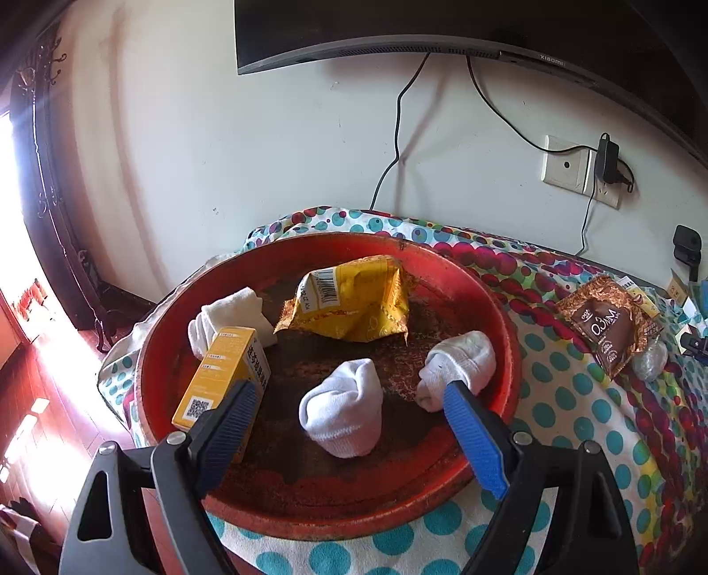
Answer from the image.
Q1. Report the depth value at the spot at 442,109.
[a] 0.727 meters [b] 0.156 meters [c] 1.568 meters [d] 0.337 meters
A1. d

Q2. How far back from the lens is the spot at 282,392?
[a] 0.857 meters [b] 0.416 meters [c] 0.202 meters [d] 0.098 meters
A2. c

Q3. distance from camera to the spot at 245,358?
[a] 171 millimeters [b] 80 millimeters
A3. a

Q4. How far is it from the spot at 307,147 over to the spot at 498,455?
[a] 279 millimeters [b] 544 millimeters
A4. b

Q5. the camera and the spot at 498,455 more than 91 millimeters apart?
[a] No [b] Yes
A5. a

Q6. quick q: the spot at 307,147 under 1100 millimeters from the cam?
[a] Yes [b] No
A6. a

